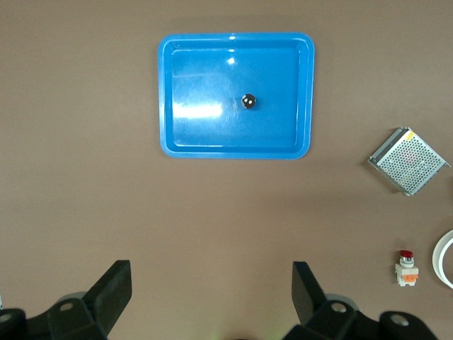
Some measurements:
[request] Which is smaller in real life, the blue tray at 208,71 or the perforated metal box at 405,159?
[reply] perforated metal box
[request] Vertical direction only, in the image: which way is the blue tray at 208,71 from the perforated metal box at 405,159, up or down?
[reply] up
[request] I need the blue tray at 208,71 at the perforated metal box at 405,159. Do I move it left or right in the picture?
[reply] right
